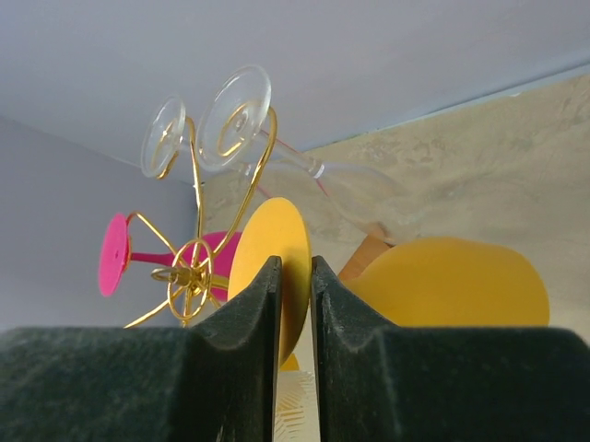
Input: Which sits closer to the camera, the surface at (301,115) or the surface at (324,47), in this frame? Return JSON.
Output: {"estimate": "surface at (324,47)"}
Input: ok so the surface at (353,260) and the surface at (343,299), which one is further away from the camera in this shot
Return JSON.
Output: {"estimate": "surface at (353,260)"}
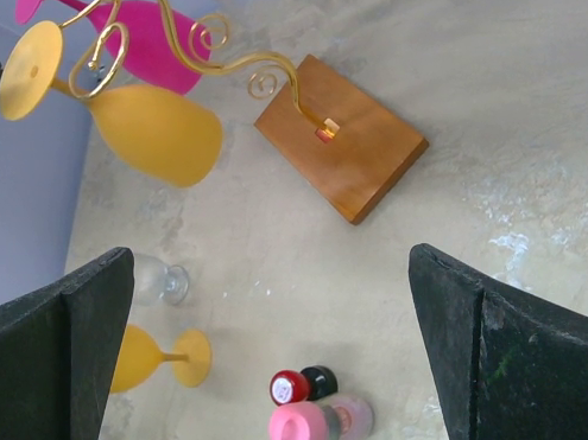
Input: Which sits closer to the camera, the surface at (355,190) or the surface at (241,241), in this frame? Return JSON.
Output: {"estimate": "surface at (355,190)"}
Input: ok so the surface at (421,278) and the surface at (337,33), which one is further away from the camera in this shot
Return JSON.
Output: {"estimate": "surface at (337,33)"}
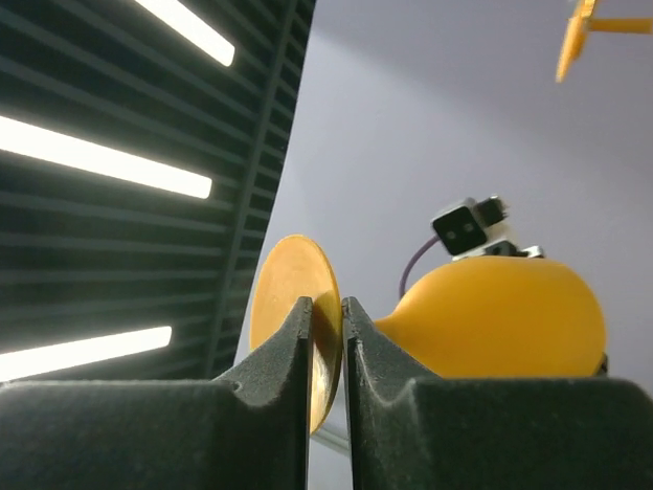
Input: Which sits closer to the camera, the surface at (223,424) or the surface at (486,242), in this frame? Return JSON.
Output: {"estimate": "surface at (223,424)"}
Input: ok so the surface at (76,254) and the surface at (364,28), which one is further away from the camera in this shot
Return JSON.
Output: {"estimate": "surface at (76,254)"}
